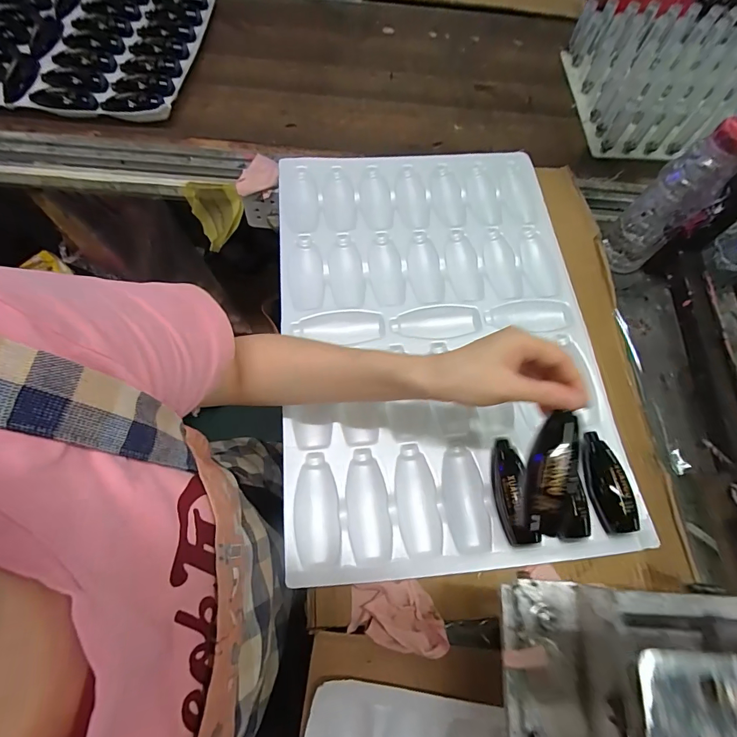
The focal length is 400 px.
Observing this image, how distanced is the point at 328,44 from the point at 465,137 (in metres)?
0.342

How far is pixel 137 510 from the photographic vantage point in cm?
20.9

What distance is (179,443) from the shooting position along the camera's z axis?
0.817 feet

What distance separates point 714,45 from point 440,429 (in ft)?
2.967

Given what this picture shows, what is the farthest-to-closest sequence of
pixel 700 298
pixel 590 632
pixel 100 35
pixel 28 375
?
pixel 100 35 > pixel 700 298 > pixel 590 632 > pixel 28 375

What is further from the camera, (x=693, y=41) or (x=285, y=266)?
(x=693, y=41)

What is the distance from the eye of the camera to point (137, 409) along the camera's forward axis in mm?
213

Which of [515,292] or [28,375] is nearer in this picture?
[28,375]

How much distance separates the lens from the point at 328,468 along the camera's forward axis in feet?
1.382

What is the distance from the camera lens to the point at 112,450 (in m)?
0.202

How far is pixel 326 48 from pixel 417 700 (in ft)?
3.324

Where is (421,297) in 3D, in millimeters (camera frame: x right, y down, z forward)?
(66, -89, 497)

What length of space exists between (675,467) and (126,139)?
93.0 cm

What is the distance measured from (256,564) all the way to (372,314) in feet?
0.964

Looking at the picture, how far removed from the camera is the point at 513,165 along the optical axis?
582 mm

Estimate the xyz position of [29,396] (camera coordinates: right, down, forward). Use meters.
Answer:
(-0.144, 0.012, 0.170)

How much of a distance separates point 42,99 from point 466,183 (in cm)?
70.9

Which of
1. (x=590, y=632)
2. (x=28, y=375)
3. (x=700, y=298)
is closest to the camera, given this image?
(x=28, y=375)

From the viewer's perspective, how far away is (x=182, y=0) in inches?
30.17

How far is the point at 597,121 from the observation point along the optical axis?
0.710m

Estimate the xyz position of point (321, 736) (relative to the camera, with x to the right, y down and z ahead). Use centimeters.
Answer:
(-3.9, 30.3, 33.0)

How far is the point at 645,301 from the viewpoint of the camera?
553 mm

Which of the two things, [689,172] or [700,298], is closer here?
[689,172]
